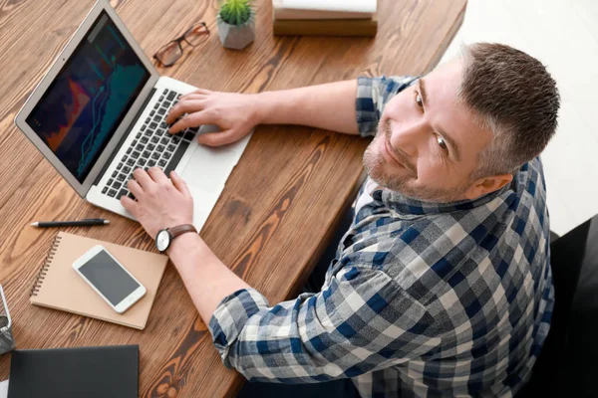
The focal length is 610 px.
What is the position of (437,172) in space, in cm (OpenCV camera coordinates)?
(25, -5, 109)

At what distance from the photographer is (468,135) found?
1.03 meters

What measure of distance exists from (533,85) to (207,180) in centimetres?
70

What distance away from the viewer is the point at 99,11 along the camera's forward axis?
122 centimetres

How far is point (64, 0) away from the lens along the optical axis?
1522mm

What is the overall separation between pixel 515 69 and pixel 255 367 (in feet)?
2.26

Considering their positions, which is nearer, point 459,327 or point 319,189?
point 459,327

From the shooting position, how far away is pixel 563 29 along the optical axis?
2.71m

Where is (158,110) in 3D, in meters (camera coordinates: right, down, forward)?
(-0.32, -0.20, 1.40)

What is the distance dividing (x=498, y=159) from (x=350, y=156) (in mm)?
437

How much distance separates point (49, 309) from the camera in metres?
1.18

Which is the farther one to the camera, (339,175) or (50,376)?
(339,175)

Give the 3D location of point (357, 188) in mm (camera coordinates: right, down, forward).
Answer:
(132, -24, 1379)

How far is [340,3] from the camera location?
4.84ft

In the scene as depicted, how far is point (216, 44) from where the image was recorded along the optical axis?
59.2 inches

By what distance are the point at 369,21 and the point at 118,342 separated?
37.4 inches

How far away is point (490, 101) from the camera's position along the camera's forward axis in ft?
3.22

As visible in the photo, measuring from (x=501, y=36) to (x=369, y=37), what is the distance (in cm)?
139

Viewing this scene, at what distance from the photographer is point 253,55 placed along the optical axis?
150 cm

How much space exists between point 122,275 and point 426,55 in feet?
2.93
